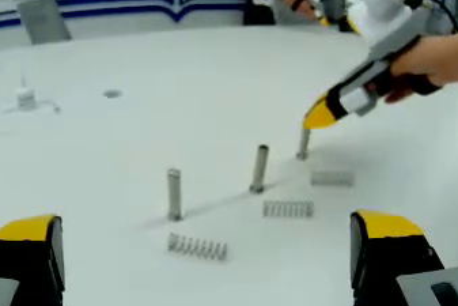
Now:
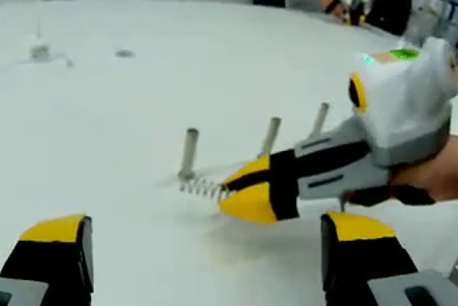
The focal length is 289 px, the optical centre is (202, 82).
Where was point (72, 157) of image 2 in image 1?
[59, 205]
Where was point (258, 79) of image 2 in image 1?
[247, 104]
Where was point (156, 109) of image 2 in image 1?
[142, 149]
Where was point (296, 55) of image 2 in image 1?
[287, 72]
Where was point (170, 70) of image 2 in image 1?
[156, 106]
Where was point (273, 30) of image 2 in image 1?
[262, 50]
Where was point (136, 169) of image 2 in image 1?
[122, 213]
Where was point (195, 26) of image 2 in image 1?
[181, 57]
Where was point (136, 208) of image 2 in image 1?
[122, 253]
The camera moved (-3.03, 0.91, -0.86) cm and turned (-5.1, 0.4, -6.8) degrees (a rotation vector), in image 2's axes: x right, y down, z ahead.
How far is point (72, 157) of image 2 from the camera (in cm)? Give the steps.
Match in image 1: (59, 205)
Lens distortion: too large to triangulate
Depth by eye ~ 28.3 cm
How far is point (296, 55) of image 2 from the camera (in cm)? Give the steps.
Match in image 1: (287, 72)
Lens distortion: small
Corrected for the turn = (287, 72) rotated by (5.1, -0.4, 6.8) degrees = (287, 56)
Shift in x = 287 - 296 = -9 px, too small to triangulate
Depth by eye ~ 72.3 cm
